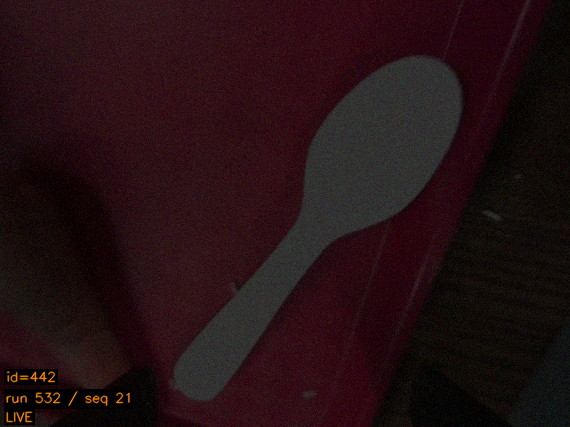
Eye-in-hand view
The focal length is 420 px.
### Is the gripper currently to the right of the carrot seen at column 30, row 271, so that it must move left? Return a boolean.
True

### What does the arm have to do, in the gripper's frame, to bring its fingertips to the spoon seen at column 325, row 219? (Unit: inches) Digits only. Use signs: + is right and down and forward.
0.5, -0.8, 1.8

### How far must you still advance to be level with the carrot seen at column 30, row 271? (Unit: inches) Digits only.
2.0

